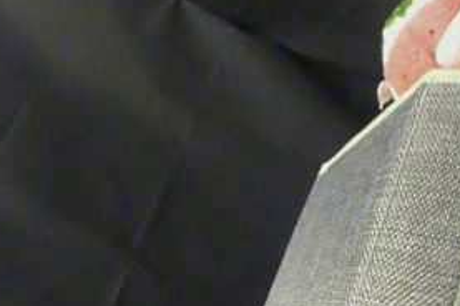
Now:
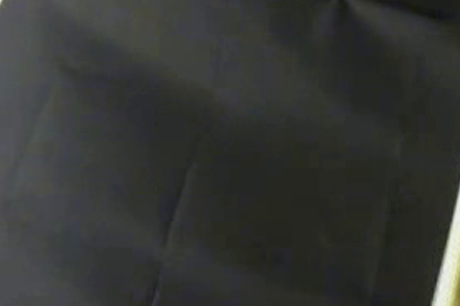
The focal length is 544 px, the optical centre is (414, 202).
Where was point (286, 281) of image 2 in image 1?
[62, 222]
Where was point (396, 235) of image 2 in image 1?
[154, 200]
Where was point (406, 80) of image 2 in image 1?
[198, 77]
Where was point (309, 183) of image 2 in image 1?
[99, 146]
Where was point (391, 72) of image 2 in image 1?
[189, 68]
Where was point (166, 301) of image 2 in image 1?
out of view
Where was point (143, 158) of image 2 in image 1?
out of view
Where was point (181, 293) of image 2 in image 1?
out of view
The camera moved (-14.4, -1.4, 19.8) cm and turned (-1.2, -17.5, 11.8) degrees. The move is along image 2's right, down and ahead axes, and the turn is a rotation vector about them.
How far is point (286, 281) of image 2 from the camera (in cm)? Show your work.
Match in image 1: (62, 222)
Lens distortion: too large to triangulate
Estimated depth ≈ 80.3 cm
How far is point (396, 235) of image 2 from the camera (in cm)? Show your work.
Match in image 1: (154, 200)
Lens distortion: too large to triangulate
Estimated depth ≈ 82.4 cm
